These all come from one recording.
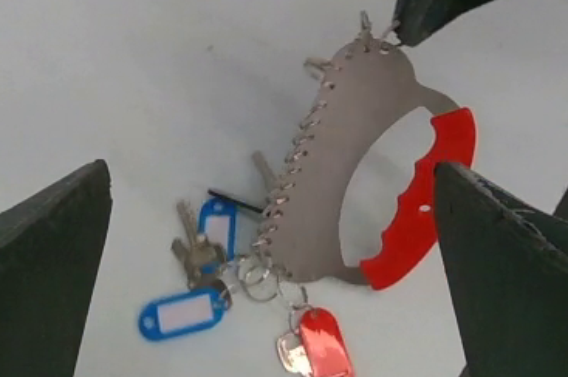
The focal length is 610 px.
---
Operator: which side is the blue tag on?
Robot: left
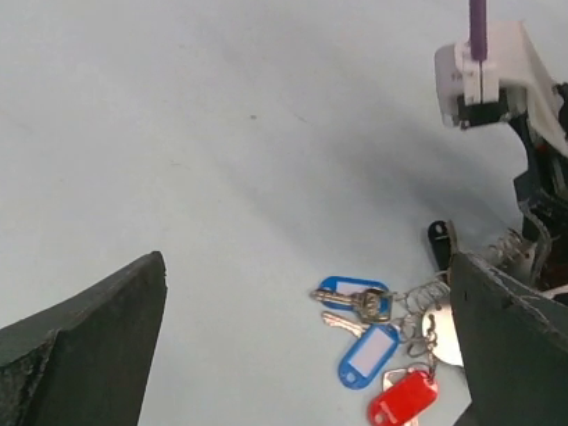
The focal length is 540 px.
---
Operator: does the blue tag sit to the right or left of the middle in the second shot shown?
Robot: right
